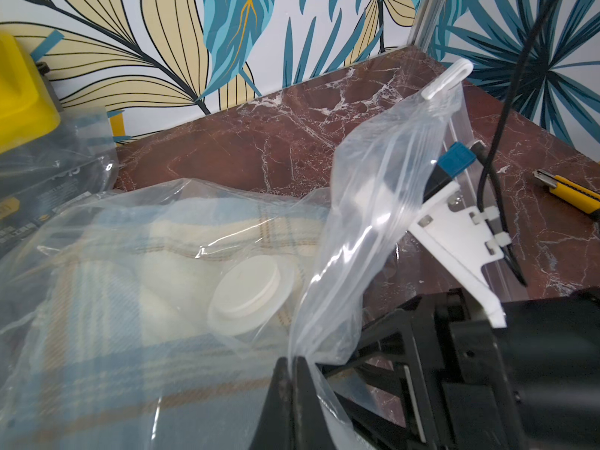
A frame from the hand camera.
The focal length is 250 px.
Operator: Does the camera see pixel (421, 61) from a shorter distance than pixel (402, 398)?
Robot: no
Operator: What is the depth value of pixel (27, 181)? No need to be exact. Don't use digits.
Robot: twenty-four centimetres
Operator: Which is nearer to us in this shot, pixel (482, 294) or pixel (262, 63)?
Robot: pixel (482, 294)
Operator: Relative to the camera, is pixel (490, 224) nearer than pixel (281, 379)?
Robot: no
